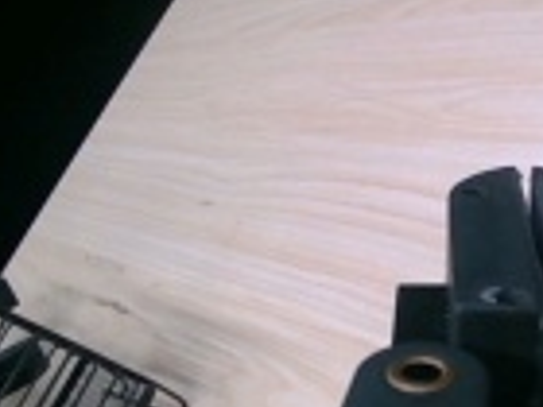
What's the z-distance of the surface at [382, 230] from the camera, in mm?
425mm
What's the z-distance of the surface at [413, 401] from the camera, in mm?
66mm
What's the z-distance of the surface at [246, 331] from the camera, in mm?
462mm
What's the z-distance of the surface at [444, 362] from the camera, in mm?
71mm
